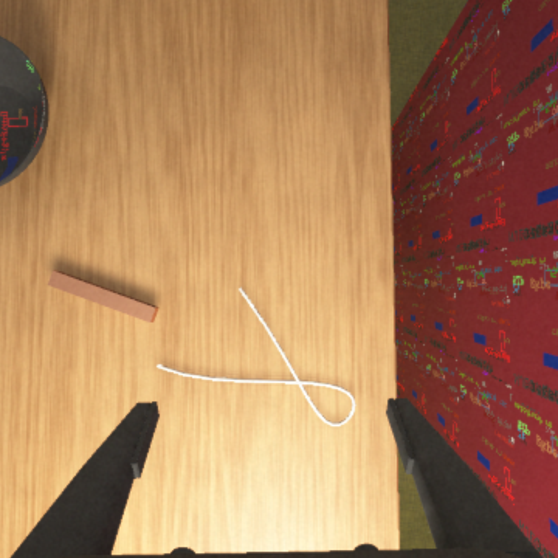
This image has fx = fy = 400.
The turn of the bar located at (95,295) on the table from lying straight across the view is 19 degrees.
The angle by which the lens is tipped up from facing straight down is 3 degrees.
